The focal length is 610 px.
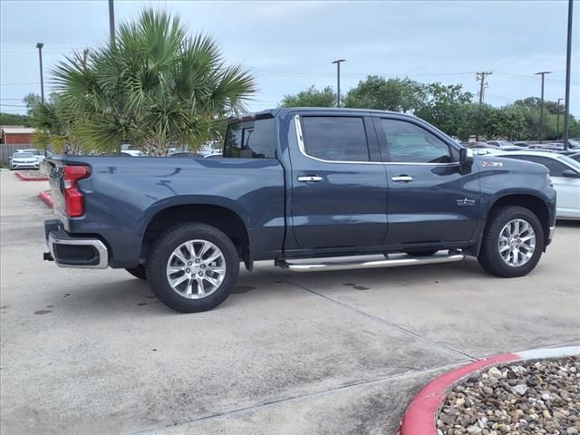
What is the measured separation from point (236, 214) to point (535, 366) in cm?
305

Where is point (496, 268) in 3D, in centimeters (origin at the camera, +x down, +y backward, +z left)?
(61, -727, -246)

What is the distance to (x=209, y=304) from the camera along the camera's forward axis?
19.7 feet

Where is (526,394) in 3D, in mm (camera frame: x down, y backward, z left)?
(1118, -3846, -1489)

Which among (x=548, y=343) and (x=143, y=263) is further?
(x=143, y=263)

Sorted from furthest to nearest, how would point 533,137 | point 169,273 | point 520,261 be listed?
point 533,137 → point 520,261 → point 169,273

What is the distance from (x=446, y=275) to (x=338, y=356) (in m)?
3.27

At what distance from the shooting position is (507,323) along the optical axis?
219 inches

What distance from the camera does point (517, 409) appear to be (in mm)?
3672

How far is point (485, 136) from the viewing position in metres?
66.7

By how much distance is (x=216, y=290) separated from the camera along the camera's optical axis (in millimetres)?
6020

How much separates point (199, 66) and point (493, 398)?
807cm

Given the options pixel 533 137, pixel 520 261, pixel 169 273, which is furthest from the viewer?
pixel 533 137

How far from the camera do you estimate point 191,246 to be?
5.89 meters

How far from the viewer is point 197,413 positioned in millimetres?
3898

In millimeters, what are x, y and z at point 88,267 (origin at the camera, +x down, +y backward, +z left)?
(466, -5645, 1867)

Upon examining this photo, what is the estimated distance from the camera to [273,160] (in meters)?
6.27

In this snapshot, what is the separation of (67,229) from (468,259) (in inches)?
220

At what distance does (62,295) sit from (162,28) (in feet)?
17.8

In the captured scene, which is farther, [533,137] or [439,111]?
[533,137]

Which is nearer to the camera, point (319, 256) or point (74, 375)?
point (74, 375)

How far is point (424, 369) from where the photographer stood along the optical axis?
450cm

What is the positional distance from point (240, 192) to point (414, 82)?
60.7m
